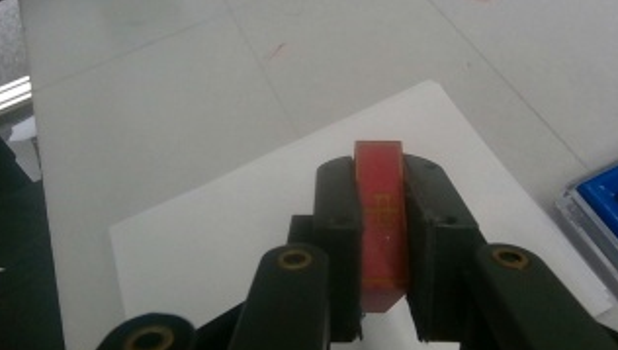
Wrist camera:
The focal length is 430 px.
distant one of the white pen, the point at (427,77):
not found
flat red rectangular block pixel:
(380,218)
